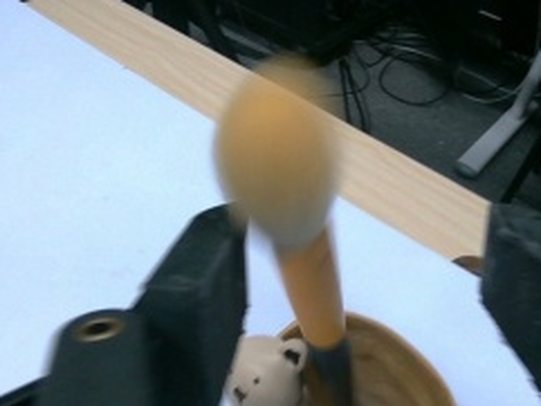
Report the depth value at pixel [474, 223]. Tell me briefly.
By my estimate, pixel [474, 223] is 364 millimetres from the camera.
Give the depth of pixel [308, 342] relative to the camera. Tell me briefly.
The camera sees pixel [308, 342] at a depth of 153 millimetres.
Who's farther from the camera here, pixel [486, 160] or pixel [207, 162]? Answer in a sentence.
Of pixel [486, 160] and pixel [207, 162], the more remote from the camera is pixel [486, 160].
